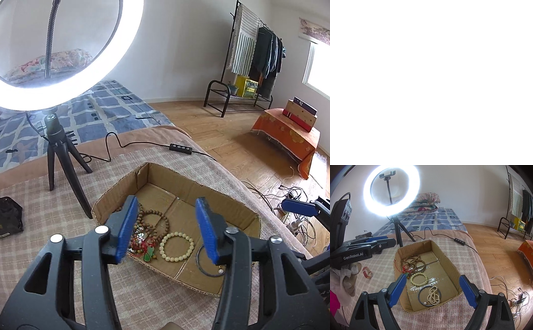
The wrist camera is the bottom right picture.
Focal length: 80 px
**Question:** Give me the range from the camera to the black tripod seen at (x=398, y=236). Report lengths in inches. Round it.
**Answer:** 14 inches.

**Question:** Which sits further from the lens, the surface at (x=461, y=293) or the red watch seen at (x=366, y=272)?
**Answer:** The red watch seen at (x=366, y=272).

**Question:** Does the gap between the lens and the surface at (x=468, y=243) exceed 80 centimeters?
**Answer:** No.

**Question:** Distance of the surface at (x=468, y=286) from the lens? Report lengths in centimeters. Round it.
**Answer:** 8 centimeters.

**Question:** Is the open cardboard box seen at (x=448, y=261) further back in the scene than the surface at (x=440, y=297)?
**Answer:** Yes.

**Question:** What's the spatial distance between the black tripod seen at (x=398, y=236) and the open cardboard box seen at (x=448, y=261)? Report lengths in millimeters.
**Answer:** 264 millimeters.

